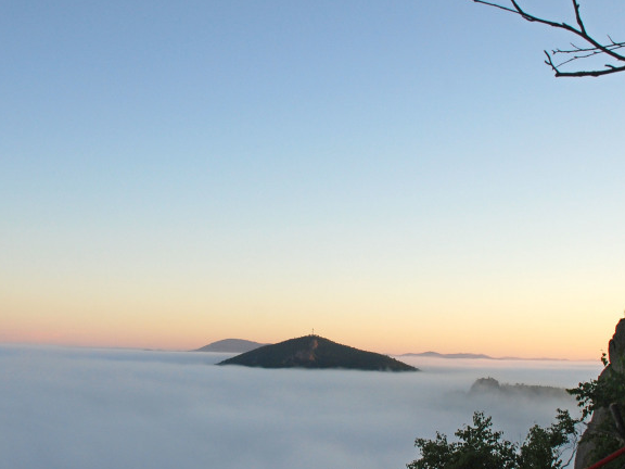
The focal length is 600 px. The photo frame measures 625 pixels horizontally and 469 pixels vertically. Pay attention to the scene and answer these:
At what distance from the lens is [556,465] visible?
46.0 feet

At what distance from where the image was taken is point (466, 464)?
14.0m

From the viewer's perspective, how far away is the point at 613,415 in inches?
65.1

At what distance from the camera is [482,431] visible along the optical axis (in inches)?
580

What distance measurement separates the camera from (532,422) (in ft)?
50.6

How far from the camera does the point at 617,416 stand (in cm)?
161
